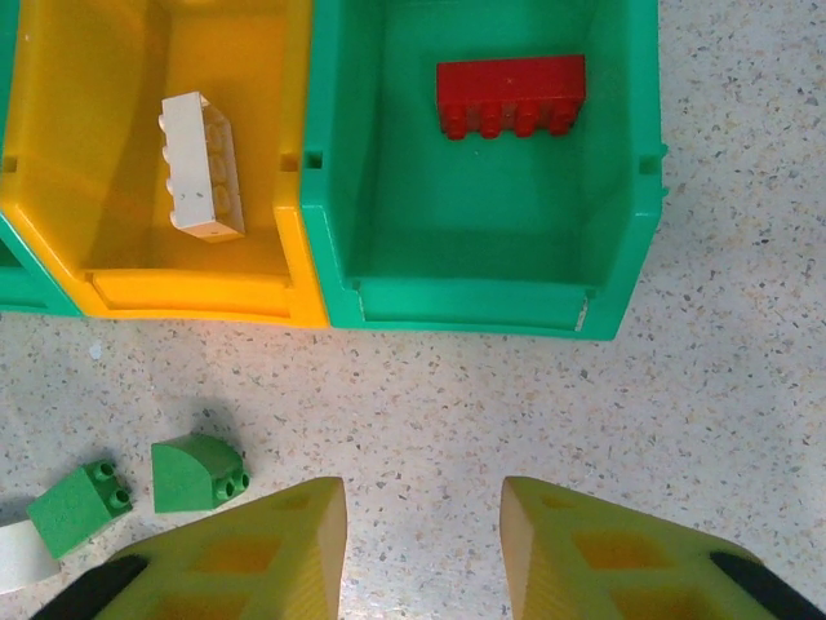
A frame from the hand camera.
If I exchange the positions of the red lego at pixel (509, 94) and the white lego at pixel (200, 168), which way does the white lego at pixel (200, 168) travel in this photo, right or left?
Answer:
right
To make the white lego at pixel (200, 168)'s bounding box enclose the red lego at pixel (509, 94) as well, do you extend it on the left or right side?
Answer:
right
